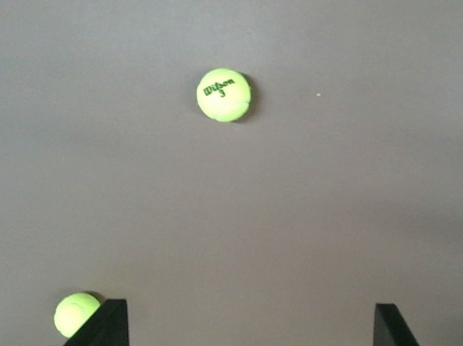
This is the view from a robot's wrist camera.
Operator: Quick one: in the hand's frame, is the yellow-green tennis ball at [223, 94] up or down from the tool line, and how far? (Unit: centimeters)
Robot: up by 12.4 cm
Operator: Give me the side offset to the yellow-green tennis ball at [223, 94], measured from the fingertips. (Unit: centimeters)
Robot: left by 5.8 cm
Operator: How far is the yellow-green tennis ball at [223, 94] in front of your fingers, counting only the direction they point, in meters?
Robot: 0.368 m
